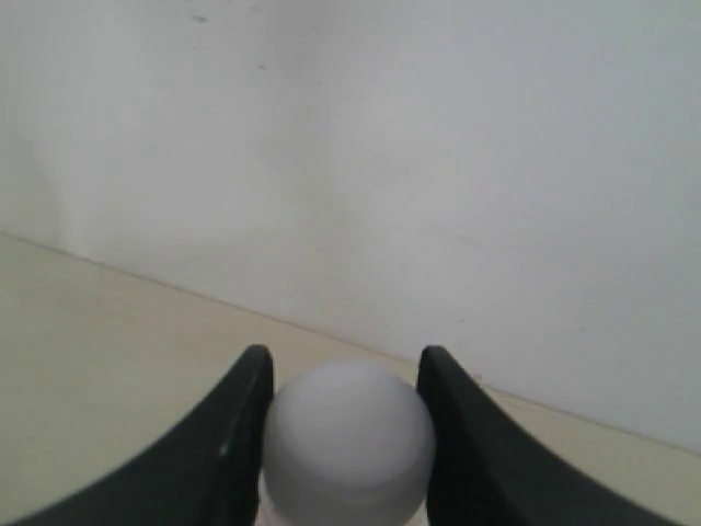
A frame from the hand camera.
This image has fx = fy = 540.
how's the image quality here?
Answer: it's pretty soft and blurry, with dull, dim lighting.
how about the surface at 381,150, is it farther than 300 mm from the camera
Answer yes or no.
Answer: Yes.
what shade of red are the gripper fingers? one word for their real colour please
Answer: black
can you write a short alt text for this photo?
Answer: a rounded, pale object sits between two gripper fingers, with a tan surface and a plain whitish wall behind.
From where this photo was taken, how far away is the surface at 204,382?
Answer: About 509 mm.
